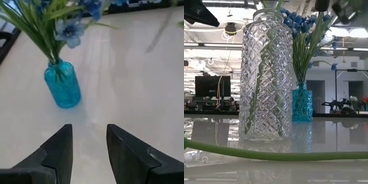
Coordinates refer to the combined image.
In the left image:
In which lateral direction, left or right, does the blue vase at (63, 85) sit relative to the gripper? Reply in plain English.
For the blue vase at (63, 85), it's left.

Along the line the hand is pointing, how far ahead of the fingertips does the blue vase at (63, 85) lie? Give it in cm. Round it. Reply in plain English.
Something like 26 cm.

